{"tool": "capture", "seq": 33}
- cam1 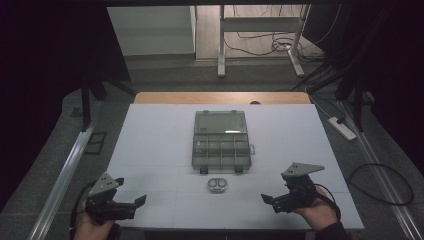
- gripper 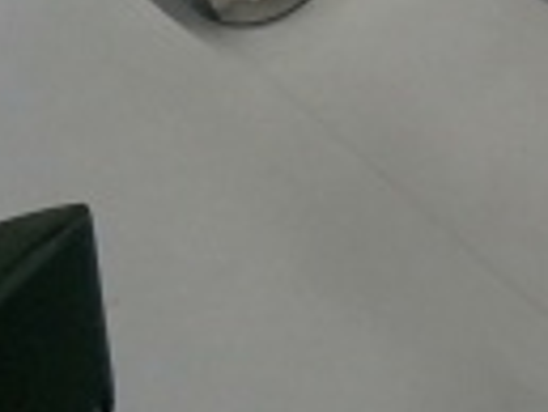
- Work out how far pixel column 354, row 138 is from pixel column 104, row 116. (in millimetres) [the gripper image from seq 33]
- 63 millimetres.
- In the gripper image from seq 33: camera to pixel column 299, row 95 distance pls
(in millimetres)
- 224 millimetres.
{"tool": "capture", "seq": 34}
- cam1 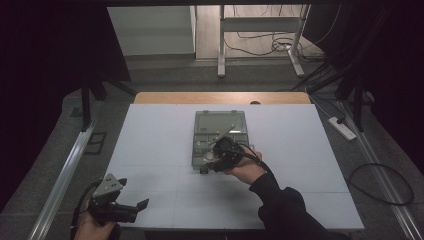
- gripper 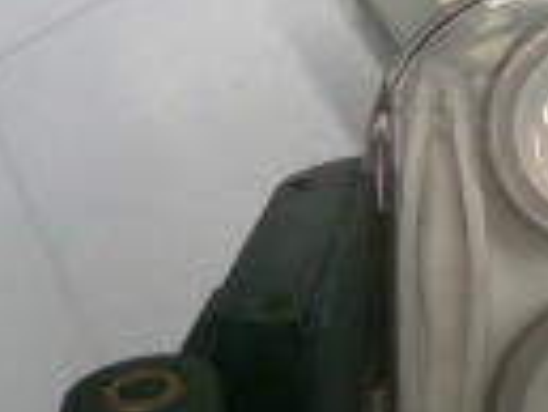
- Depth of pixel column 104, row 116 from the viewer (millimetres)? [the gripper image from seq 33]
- 238 millimetres.
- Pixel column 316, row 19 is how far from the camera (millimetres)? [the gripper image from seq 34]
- 197 millimetres.
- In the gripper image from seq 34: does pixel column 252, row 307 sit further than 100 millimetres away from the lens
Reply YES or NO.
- NO.
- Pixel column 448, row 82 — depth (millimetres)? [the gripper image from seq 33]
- 214 millimetres.
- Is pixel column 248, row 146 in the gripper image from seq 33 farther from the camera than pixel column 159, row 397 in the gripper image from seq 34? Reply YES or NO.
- YES.
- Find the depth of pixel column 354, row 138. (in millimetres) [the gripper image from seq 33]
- 214 millimetres.
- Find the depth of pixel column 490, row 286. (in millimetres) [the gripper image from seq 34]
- 76 millimetres.
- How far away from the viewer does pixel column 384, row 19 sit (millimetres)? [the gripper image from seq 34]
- 151 millimetres.
